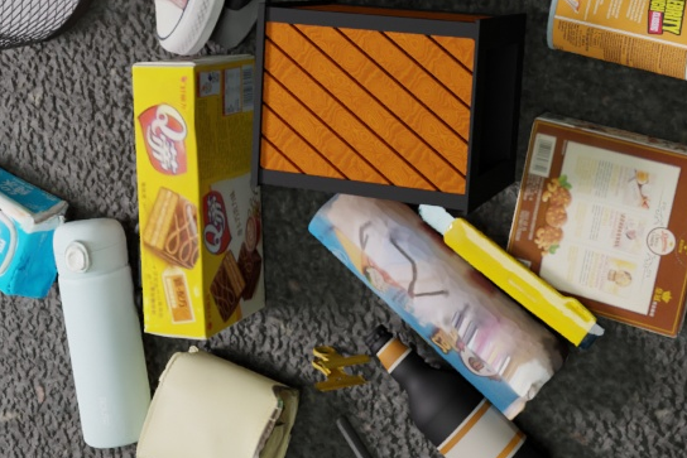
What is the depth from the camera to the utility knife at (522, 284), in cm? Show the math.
Edges: (421, 205), (595, 338)
Actual size parallel to the image plane ~ 17.2 cm
Size in the image = sqrt((595 - 421)**2 + (338 - 205)**2) = 219 px
Focal length ~ 1160 px
Distance = focal length * actual size / size in the image = 1160 * 17.2 / 219 = 91.1 cm
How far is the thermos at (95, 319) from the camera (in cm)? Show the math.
Edges: (85, 219), (121, 446)
Actual size parallel to the image plane ~ 21.1 cm
Size in the image = sqrt((121 - 85)**2 + (446 - 219)**2) = 230 px
Distance = focal length * actual size / size in the image = 1160 * 21.1 / 230 = 106.4 cm
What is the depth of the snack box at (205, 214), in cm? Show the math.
Edges: (192, 59), (205, 339)
Actual size parallel to the image plane ~ 24.0 cm
Size in the image = sqrt((205 - 192)**2 + (339 - 59)**2) = 280 px
Distance = focal length * actual size / size in the image = 1160 * 24.0 / 280 = 99.4 cm
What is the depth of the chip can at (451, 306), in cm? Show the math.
Edges: (332, 197), (542, 385)
Actual size parallel to the image plane ~ 23.0 cm
Size in the image = sqrt((542 - 332)**2 + (385 - 197)**2) = 282 px
Distance = focal length * actual size / size in the image = 1160 * 23.0 / 282 = 94.6 cm
